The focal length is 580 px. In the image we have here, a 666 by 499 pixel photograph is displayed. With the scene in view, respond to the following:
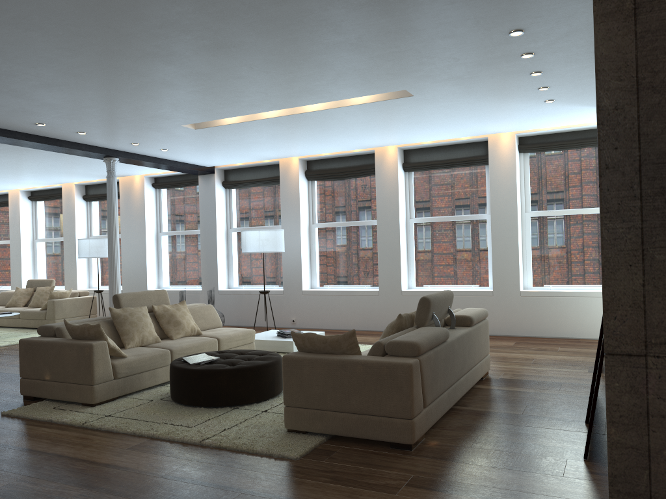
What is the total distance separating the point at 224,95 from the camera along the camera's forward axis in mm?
6009

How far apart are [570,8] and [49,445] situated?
4.84 m

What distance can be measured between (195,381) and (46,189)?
34.1 ft

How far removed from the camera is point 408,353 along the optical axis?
13.1 ft

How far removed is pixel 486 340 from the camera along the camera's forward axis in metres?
5.90

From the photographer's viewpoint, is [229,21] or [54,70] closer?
[229,21]

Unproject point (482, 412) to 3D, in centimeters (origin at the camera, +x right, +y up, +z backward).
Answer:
(121, -132, -465)

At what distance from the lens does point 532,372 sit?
6.08 metres

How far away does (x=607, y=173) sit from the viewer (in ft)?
5.31

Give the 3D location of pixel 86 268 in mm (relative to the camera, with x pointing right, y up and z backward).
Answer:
(-5505, -429, -12899)

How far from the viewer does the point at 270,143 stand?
8703 millimetres

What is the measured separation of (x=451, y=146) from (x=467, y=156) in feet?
1.06

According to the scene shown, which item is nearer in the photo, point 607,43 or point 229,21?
point 607,43

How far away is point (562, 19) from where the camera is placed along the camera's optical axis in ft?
13.9

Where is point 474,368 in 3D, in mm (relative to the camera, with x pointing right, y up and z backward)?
(1329, -1115, -5417)

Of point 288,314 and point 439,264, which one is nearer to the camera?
point 439,264

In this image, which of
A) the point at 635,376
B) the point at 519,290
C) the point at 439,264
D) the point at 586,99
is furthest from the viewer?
the point at 439,264

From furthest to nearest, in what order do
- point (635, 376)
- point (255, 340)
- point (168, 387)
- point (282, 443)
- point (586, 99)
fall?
1. point (255, 340)
2. point (586, 99)
3. point (168, 387)
4. point (282, 443)
5. point (635, 376)

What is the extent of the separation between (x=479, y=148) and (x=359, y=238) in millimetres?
2500

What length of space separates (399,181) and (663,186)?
788cm

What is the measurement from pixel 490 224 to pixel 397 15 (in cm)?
547

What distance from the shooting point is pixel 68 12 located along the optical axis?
12.7ft

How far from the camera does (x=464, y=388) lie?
5.04m
